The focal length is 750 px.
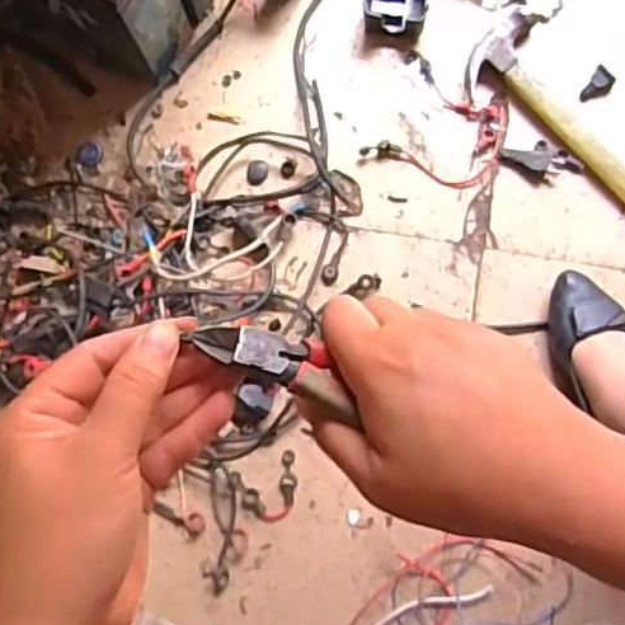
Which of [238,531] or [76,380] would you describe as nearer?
[76,380]

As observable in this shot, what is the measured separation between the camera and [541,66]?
2.720 ft

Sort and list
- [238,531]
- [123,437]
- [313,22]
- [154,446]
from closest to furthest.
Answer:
1. [123,437]
2. [154,446]
3. [238,531]
4. [313,22]

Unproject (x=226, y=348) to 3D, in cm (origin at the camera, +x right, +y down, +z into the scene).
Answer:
(-3.6, 1.5, 32.5)

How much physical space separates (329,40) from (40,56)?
0.339m

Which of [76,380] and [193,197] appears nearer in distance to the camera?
[76,380]

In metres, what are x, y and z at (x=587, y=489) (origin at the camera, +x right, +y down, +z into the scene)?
(0.102, 0.065, 0.281)

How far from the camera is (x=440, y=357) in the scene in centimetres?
31.0

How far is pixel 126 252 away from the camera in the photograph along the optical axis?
0.805 m

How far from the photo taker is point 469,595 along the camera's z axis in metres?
0.757

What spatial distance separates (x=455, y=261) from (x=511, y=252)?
2.46 inches

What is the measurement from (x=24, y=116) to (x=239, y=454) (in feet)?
1.493

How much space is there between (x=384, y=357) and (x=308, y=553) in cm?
51.1

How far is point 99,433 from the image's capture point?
0.945ft

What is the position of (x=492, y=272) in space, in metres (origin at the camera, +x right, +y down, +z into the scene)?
(0.195, -0.044, 0.810)

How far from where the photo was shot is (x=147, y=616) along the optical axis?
768mm

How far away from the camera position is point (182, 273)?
0.801 m

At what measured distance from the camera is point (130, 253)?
802mm

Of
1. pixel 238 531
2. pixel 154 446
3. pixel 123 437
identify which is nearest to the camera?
pixel 123 437

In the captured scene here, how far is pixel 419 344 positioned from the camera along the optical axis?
12.34 inches

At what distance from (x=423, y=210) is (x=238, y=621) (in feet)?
1.517

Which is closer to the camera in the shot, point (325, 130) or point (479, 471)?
point (479, 471)

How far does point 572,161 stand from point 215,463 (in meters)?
0.501
